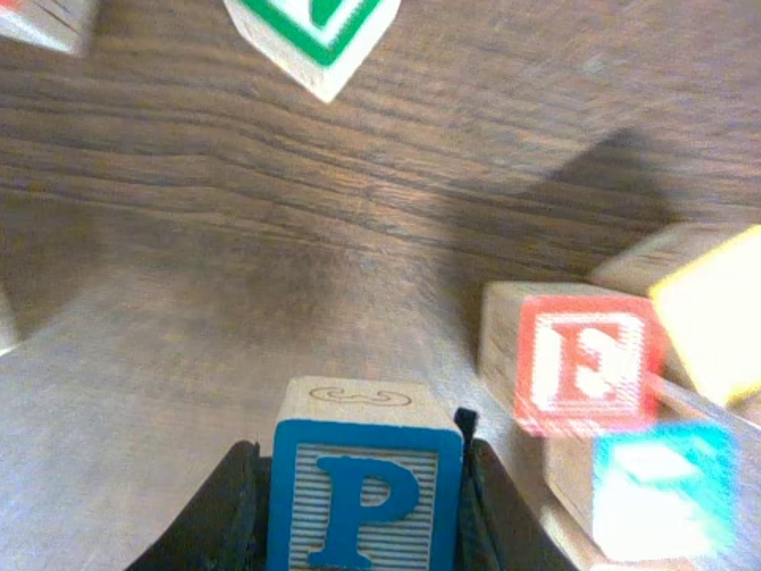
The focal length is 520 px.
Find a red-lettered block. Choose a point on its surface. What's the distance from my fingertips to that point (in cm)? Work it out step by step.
Where the fingertips would meet: pixel (330, 473), depth ≈ 9.5 cm
Red-lettered block: pixel (592, 348), depth ≈ 11.4 cm
Ahead = object depth - fingertip depth = 11.4 - 9.5 = 1.9 cm
Right of the fingertips ≈ 5.8 cm
Down from the fingertips ≈ -2.1 cm
Straight-line distance = √(ahead² + right² + down²) = √(1.9² + 5.8² + (-2.1)²) = 6.5 cm
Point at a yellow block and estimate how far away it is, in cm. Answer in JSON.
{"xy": [742, 306], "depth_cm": 11.4}
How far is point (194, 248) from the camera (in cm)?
14.3
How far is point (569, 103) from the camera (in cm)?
13.8
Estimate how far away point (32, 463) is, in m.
0.150
